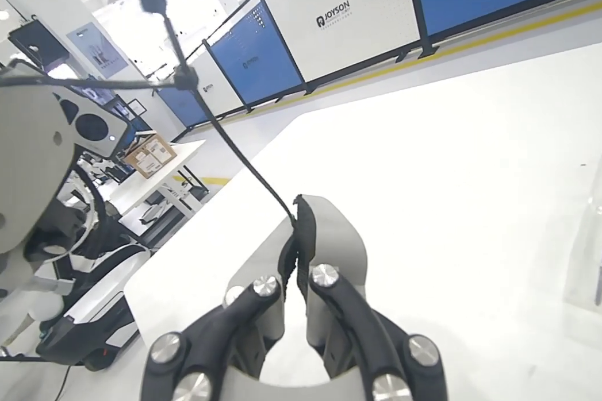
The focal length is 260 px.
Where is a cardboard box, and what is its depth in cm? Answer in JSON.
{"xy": [152, 150], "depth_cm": 160.1}
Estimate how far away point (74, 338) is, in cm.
125.2
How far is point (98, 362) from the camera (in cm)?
141.6
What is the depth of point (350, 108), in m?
0.53
